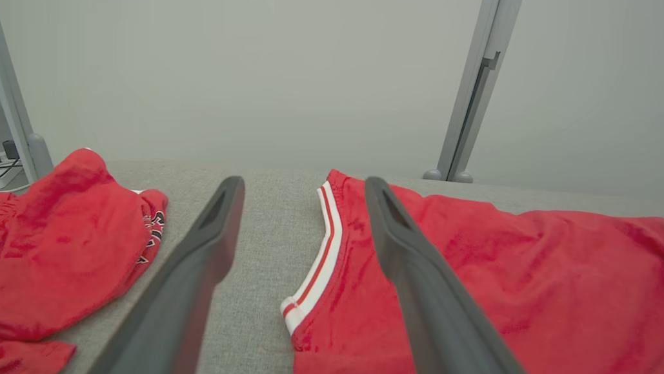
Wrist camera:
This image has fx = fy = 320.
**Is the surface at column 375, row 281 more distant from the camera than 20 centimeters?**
yes

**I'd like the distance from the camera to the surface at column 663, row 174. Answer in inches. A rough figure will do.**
28 inches

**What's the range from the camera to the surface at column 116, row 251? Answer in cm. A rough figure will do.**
23 centimeters

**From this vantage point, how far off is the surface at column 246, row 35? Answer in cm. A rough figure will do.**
59 centimeters

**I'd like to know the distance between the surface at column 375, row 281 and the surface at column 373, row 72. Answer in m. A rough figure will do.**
0.49 meters

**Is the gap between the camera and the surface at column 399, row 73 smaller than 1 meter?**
yes

